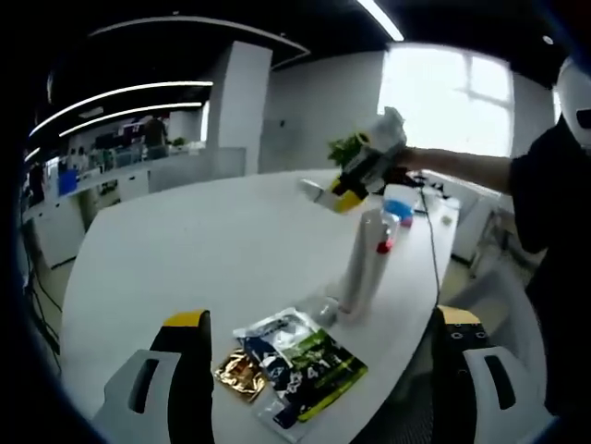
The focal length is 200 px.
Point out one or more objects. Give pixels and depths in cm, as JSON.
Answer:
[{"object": "sachets", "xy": [300, 356], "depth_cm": 21.9}, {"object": "matt white plastic tube", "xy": [363, 261], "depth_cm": 22.7}]

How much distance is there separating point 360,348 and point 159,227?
2.054 feet

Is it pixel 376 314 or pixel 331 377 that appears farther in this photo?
pixel 376 314

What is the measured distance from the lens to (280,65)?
99.51 inches

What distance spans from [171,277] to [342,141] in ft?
3.299

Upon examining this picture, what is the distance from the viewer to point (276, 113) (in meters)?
2.895

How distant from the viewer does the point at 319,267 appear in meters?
0.415

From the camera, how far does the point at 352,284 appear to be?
246 millimetres

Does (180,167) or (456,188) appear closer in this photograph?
(180,167)

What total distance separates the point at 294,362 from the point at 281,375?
0.027 meters

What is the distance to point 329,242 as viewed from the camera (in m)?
0.515

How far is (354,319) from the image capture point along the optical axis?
293 mm

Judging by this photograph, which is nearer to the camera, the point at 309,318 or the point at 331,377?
the point at 331,377

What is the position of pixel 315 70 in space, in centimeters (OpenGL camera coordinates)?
(-0.8, 238.3, -227.0)

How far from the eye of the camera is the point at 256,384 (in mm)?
173

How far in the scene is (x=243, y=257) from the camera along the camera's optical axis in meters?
0.411

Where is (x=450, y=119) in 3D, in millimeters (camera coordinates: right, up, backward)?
(1511, 1217, -1568)

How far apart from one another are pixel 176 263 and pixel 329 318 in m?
0.342
